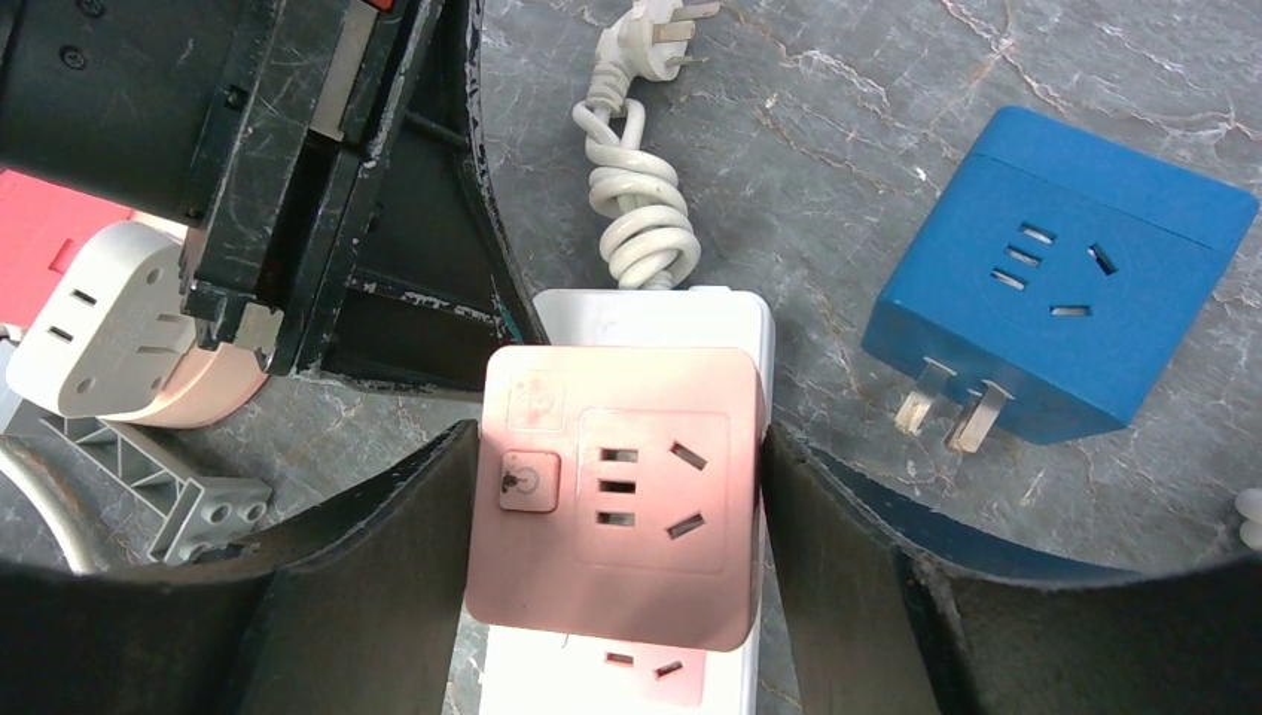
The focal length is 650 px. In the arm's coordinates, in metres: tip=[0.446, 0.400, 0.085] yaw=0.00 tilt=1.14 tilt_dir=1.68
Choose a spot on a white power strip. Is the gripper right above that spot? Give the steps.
White power strip: at (107, 341)
Where the gripper would land: (620, 431)
Offset right in the image ≈ -0.166 m
Offset up in the image ≈ 0.032 m
Image right, in the arm's axes = (cos(yaw), sin(yaw)) = (cos(0.00), sin(0.00)) = (1.000, 0.000)
Image up, in the arm's axes = (-sin(yaw), cos(yaw)) = (0.000, 1.000)
Move = offset right × image right + offset up × image up = -0.166 × (1.000, 0.000) + 0.032 × (0.000, 1.000) = (-0.166, 0.032) m
New position = tip + move = (0.446, 0.400) + (-0.166, 0.032) = (0.280, 0.432) m
Distance to move = √((-0.166)² + 0.032²) = 0.169 m
Lined up (within 0.02 m)? 0.169 ≥ 0.02, so no
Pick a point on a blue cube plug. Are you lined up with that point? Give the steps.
Blue cube plug: at (1066, 259)
Where the gripper would land: (620, 431)
Offset right in the image ≈ 0.101 m
Offset up in the image ≈ 0.038 m
Image right, in the arm's axes = (cos(yaw), sin(yaw)) = (cos(0.00), sin(0.00)) = (1.000, 0.000)
Image up, in the arm's axes = (-sin(yaw), cos(yaw)) = (0.000, 1.000)
Move = offset right × image right + offset up × image up = 0.101 × (1.000, 0.000) + 0.038 × (0.000, 1.000) = (0.101, 0.038) m
New position = tip + move = (0.446, 0.400) + (0.101, 0.038) = (0.547, 0.438) m
Distance to move = √(0.101² + 0.038²) = 0.108 m
Lined up (within 0.02 m)? 0.108 ≥ 0.02, so no
